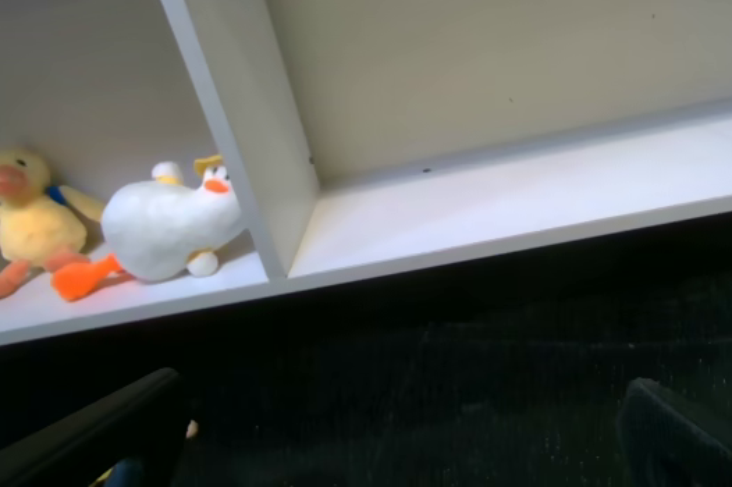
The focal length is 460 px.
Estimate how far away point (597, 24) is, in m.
0.431
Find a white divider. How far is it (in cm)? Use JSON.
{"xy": [219, 16], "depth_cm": 28.8}
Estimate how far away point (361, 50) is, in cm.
43.1
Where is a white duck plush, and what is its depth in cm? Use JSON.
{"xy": [170, 223], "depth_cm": 33.3}
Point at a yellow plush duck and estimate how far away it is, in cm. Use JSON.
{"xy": [39, 230], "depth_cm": 40.3}
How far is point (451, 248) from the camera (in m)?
0.312
